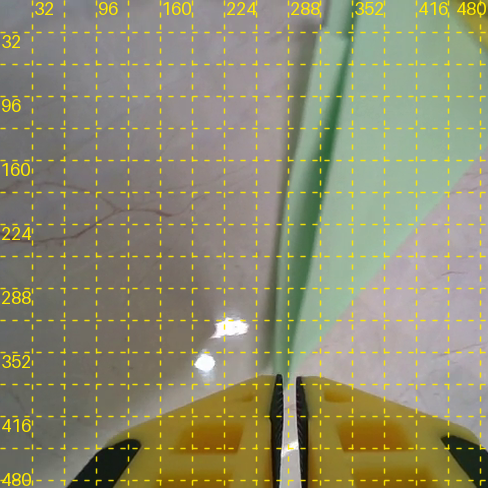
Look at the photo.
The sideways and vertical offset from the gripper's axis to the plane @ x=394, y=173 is 35 millimetres to the right and 36 millimetres up.
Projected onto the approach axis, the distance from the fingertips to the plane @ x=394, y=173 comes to 59 millimetres.
